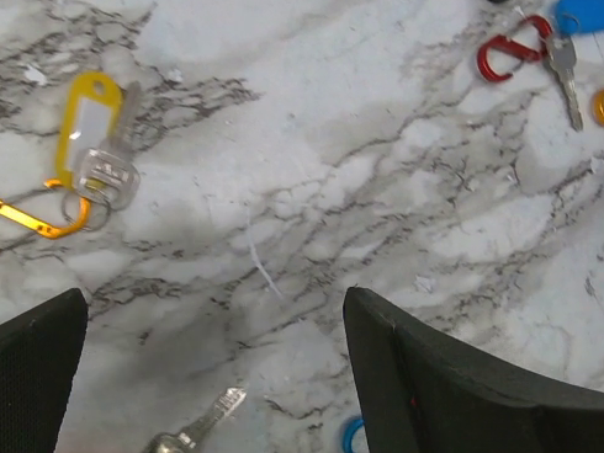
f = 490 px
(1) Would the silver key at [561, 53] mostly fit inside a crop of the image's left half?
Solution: no
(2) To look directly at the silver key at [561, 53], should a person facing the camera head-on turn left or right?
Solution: left
